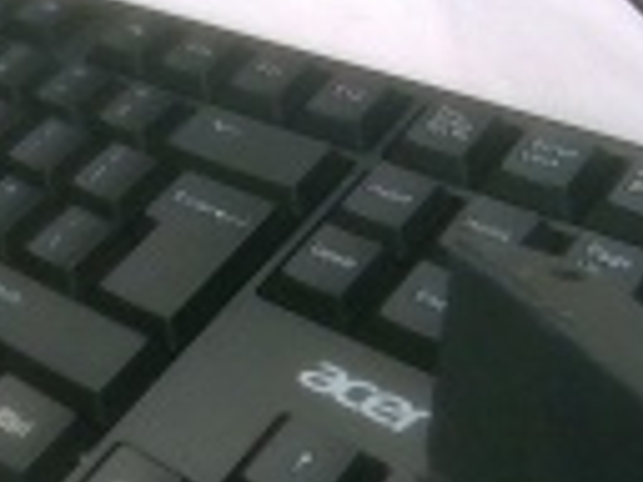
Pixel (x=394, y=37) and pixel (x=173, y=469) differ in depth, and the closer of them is pixel (x=173, y=469).
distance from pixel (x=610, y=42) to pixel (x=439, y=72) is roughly 0.04 m
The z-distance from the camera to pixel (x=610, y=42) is 0.27 m.
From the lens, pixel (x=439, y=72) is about 0.27 m away.
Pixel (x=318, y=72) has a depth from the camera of 0.24 m.
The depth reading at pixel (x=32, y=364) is 0.18 m.
